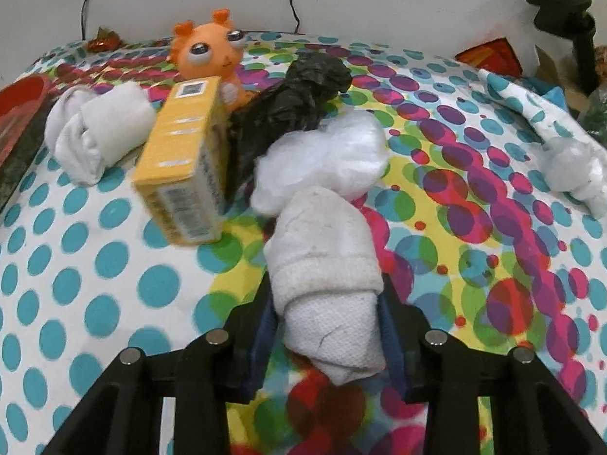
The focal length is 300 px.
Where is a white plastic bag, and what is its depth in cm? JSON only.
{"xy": [326, 156], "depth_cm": 13.8}
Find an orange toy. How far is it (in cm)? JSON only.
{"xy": [209, 52], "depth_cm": 17.1}
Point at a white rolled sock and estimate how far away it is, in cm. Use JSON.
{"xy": [326, 273], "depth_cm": 10.0}
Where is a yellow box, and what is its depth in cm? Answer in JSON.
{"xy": [185, 156], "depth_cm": 11.7}
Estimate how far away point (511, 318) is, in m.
0.127
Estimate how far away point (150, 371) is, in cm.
6.4
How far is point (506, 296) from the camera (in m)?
0.135
